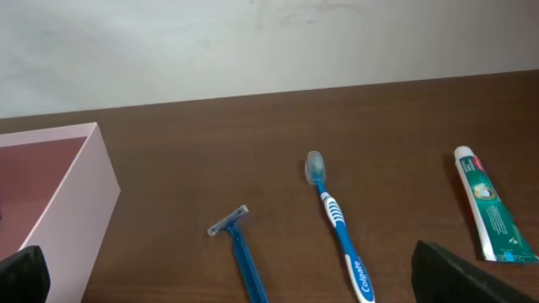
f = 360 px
The arm sets a ruler down so it separates the toothbrush @ 315,169 from the toothpaste tube @ 505,245. Which side of the ruler is the toothpaste tube @ 505,245 on in the image, right or left? Return JSON. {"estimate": "right"}
After trading the spots of the blue razor @ 229,223 and the toothbrush @ 315,169, which way would the toothbrush @ 315,169 have moved in the picture, left or right? Return JSON. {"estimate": "left"}
After rotating the image 180 degrees, would the toothpaste tube @ 505,245 be shown lower than the toothbrush @ 315,169? Return JSON. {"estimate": "no"}
If some code reports x(the blue razor @ 229,223) > x(the toothpaste tube @ 505,245) for this photo, which way across the image, left or right, does its x-axis run? Return JSON. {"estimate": "left"}
